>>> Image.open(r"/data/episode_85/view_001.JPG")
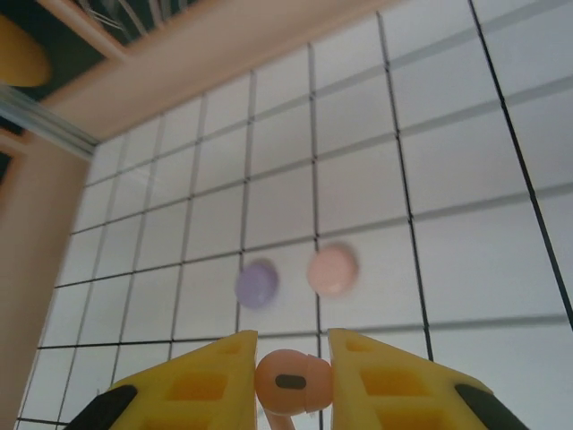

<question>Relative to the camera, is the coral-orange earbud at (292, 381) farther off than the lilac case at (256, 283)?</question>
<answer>no</answer>
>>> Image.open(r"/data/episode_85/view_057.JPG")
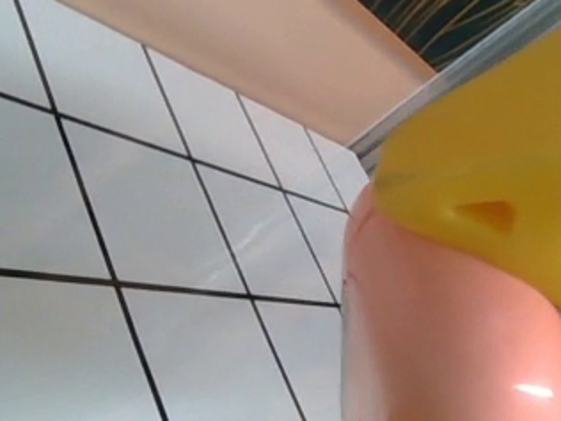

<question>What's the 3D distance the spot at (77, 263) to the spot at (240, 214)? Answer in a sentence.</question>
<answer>The estimated distance from the spot at (240, 214) to the spot at (77, 263) is 15.6 centimeters.</answer>
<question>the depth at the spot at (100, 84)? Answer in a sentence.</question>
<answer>The distance from the camera to the spot at (100, 84) is 42.4 centimeters.</answer>
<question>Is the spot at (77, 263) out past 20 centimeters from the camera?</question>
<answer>yes</answer>
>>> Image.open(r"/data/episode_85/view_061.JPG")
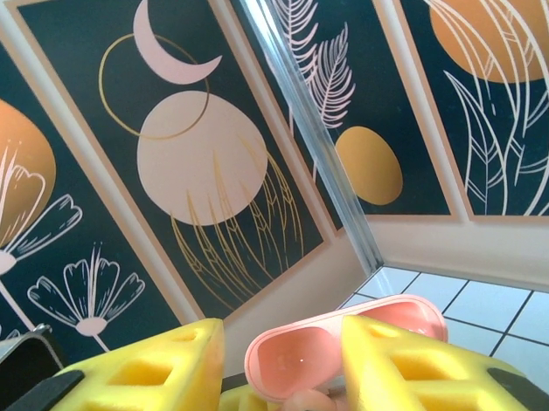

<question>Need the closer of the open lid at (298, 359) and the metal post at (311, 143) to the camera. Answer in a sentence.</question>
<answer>In this photo, of the open lid at (298, 359) and the metal post at (311, 143), the one closer to the camera is the open lid.</answer>
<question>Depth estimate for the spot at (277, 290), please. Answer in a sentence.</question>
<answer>Seen from the camera, the spot at (277, 290) lies at a depth of 72.6 centimeters.</answer>
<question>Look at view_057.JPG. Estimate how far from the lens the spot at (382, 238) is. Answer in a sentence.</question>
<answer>The z-distance from the camera to the spot at (382, 238) is 7.7 centimeters.</answer>
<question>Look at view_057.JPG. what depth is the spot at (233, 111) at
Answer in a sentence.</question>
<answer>The distance from the camera to the spot at (233, 111) is 55.3 centimeters.</answer>
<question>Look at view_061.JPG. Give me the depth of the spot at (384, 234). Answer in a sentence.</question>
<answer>The spot at (384, 234) sits 78.7 centimeters from the camera.</answer>
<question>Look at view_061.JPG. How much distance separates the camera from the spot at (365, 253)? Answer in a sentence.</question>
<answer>Looking through the camera, the spot at (365, 253) is about 83.1 centimeters away.</answer>
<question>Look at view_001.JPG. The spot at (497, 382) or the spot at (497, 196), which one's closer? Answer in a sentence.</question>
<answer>Of the spot at (497, 382) and the spot at (497, 196), the one nearer the lens is the spot at (497, 382).</answer>
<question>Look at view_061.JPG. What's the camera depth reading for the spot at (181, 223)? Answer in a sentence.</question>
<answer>The spot at (181, 223) has a depth from the camera of 63.2 centimeters.</answer>
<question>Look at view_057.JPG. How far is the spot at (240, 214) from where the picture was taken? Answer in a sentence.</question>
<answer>The distance between the lens and the spot at (240, 214) is 46.2 centimeters.</answer>
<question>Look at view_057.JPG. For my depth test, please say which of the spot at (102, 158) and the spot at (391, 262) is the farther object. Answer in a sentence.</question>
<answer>Of the spot at (102, 158) and the spot at (391, 262), the one with the larger depth is the spot at (102, 158).</answer>
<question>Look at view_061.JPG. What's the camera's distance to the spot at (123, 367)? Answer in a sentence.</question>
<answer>The spot at (123, 367) has a depth from the camera of 6.8 centimeters.</answer>
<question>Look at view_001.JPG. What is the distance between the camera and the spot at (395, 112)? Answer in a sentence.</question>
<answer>Looking through the camera, the spot at (395, 112) is about 39.3 centimeters away.</answer>
